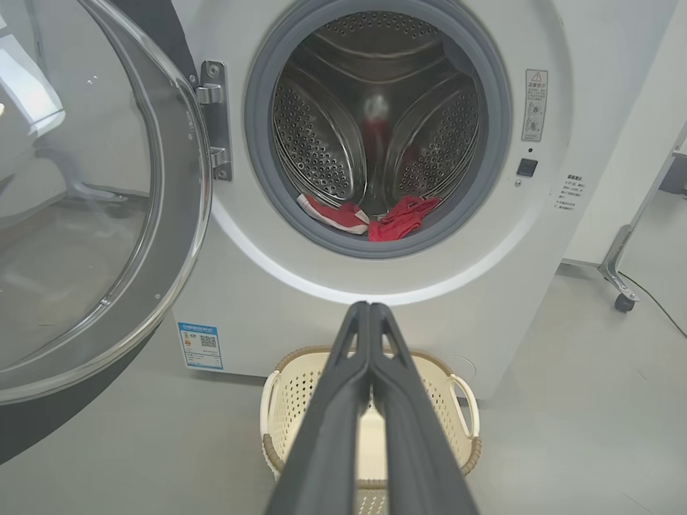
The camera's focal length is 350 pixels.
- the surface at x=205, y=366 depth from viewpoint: 0.599 m.
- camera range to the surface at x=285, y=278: 0.502 m.
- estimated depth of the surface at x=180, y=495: 0.440 m.
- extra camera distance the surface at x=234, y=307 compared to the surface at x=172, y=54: 0.209 m.
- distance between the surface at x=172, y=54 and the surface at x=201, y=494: 0.504 m.
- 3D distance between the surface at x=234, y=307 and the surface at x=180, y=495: 0.252 m.
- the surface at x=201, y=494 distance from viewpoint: 0.444 m.
